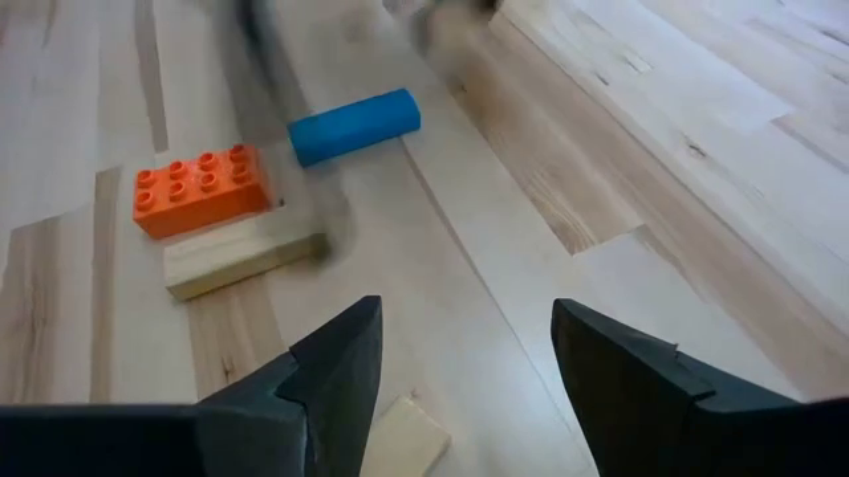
Supposing the image were spun a quarter turn four times, would the orange brick near [207, 190] lie to the left or right of the blue bar? -> Left
Numbering the items starting from the image's right edge, which gets number 1, the orange brick near [207, 190] or the blue bar? -> The blue bar
